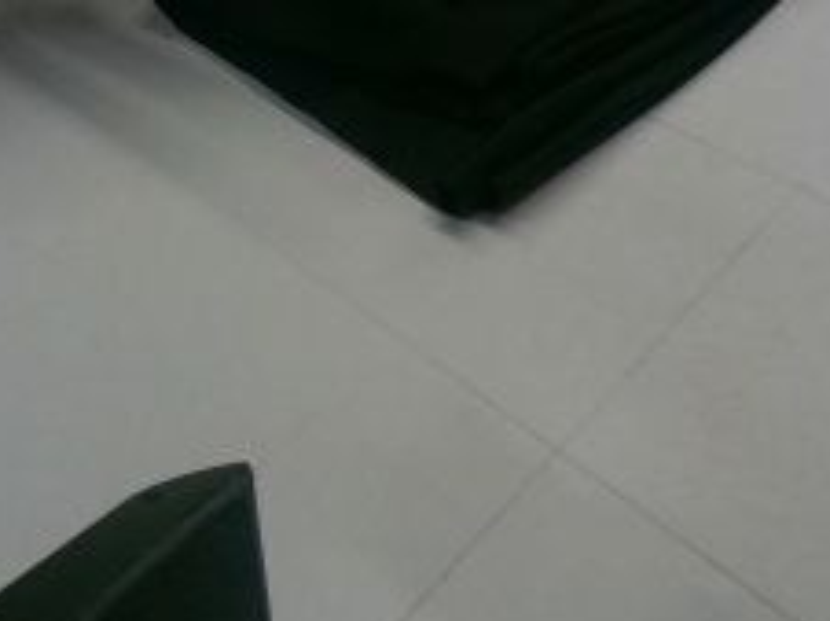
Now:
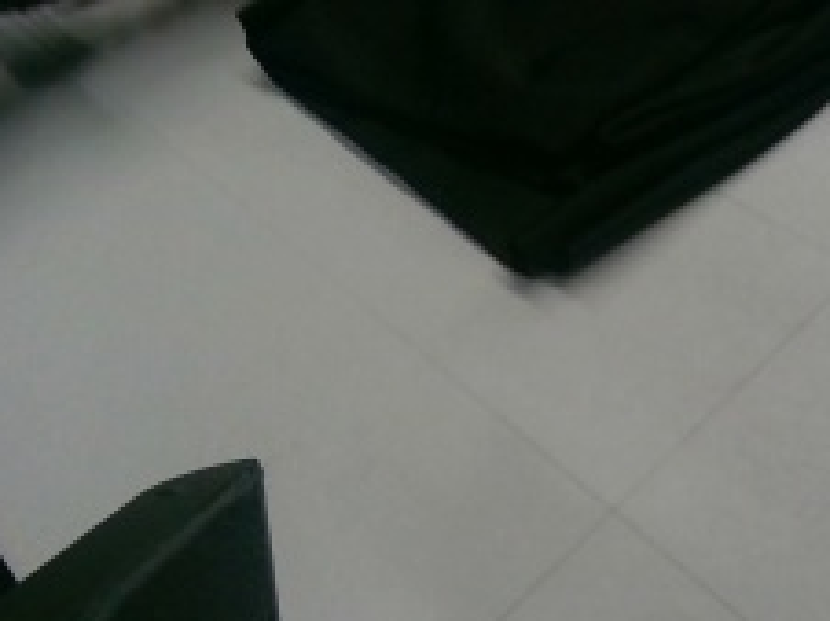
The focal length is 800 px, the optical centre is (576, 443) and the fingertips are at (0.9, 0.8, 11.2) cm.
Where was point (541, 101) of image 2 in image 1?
[460, 31]
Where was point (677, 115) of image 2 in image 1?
[602, 38]
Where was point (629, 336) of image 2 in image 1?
[566, 271]
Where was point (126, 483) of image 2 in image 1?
[49, 459]
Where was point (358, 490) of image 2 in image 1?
[294, 449]
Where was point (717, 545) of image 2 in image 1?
[667, 479]
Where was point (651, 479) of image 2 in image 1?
[596, 416]
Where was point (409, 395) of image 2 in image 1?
[341, 347]
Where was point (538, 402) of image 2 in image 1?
[475, 345]
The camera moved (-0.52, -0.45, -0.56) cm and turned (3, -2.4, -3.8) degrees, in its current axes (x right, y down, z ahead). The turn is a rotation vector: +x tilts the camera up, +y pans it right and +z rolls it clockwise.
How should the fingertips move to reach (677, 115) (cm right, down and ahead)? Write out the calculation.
Match in image 1: (602, 38)
Lens distortion: small, but there's too little parallax to triangulate reliably
Estimated depth ≈ 21.5 cm
Right of the camera = (x − centre x) × depth / focal length = (677 − 576) × 21.5 / 800 = 2.7 cm
Down from the camera = (y − centre y) × depth / focal length = (115 − 443) × 21.5 / 800 = -8.8 cm
Offset = (right, down, depth) − fingertips = (2.7, -8.8, 21.5) − (0.9, 0.8, 11.2) = (1.8, -9.6, 10.3) cm
If I closed now, would that point be between the fingertips? no
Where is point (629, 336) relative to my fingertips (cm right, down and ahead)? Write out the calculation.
Match in image 1: (566, 271)
Lens distortion: small
With the camera's turn undone = (566, 271) rotated by (-3, 2.4, 3.8) degrees = (609, 315)
Shift in y = 315 − 336 = -21 px
Pixels from centre = 315 − 443 = -128 px
Depth = (focal length × move down − pixels from centre × move ahead) / shift = (800 × (-0.45) − (-128) × (-0.56)) / (-21) = (-360 − 71.68) / (-21) = -431.68 / (-21) = 20.6 cm
Right of the camera = (x − centre x) × depth / focal length = (629 − 576) × 20.6 / 800 = 1.4 cm
Down from the camera = (y − centre y) × depth / focal length = (336 − 443) × 20.6 / 800 = -2.8 cm
Offset = (right, down, depth) − fingertips = (1.4, -2.8, 20.6) − (0.9, 0.8, 11.2) = (0.5, -3.6, 9.4) cm
If I closed now, would that point be between the fingertips? no
